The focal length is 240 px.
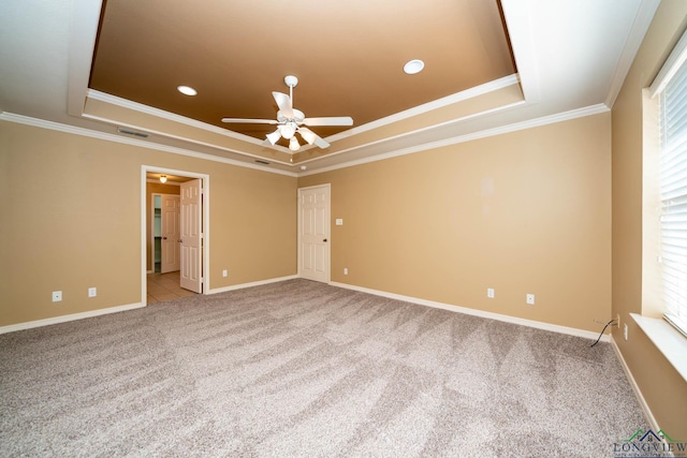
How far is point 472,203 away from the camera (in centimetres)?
344

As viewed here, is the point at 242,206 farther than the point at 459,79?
Yes

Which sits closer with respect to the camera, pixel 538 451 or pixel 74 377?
pixel 538 451

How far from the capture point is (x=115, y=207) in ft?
11.7

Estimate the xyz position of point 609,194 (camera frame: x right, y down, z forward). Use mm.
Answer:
(2816, -364, 2594)

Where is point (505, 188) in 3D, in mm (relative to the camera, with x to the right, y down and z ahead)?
(2103, -531, 3186)

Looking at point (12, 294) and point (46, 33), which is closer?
point (46, 33)

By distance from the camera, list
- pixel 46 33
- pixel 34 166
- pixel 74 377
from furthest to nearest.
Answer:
pixel 34 166 > pixel 74 377 > pixel 46 33

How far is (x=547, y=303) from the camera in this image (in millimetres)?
2908

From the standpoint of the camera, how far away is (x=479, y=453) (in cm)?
135

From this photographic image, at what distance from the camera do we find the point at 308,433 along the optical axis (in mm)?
1481

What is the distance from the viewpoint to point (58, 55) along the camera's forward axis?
192cm

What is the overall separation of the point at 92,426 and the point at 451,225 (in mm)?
4012

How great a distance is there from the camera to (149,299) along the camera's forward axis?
4145 mm

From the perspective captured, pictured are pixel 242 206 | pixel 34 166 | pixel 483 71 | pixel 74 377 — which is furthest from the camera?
pixel 242 206

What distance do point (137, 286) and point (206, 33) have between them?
12.0ft

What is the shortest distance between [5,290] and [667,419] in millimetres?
5948

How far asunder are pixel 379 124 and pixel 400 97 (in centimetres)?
70

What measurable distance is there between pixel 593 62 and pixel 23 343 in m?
6.05

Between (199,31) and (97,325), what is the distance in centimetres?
357

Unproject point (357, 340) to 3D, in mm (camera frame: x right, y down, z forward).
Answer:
(159, 1225, 2686)

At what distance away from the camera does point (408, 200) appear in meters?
4.09

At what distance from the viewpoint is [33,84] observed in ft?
7.49
